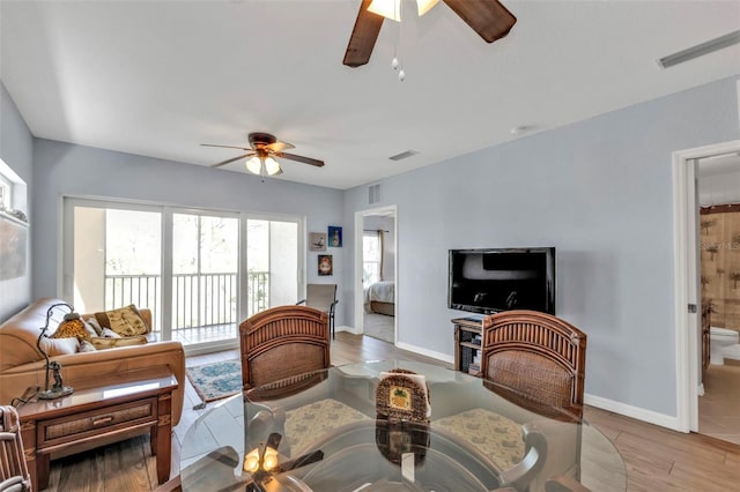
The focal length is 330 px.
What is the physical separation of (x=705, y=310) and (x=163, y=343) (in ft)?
17.1

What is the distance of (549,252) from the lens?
306 centimetres

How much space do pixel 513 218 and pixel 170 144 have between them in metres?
3.93

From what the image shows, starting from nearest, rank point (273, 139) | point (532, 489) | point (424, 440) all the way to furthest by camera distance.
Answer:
point (532, 489) < point (424, 440) < point (273, 139)

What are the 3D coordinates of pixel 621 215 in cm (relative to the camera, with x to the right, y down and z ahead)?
(217, -26, 288)

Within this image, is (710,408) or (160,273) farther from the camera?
(160,273)

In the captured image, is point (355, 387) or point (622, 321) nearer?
point (355, 387)

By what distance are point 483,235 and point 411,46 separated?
2437 mm

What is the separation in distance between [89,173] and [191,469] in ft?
13.4

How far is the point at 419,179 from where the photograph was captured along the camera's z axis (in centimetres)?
474

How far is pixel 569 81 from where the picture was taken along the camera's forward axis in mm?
2422

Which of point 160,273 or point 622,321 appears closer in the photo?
point 622,321

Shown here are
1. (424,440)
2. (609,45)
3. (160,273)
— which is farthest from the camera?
(160,273)

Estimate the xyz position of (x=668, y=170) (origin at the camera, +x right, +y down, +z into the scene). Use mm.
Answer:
(2364, -599, 2639)

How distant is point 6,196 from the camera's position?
301 centimetres

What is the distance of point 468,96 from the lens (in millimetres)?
2650

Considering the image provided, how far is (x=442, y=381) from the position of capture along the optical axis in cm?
222

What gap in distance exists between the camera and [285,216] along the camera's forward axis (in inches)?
217

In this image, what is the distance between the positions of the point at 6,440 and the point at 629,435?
3.44m

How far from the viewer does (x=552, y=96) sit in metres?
2.65

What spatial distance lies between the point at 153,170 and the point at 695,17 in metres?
5.19

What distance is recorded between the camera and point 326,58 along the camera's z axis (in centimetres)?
215

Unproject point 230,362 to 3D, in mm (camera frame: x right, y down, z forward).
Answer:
(-1770, 1476, 4238)
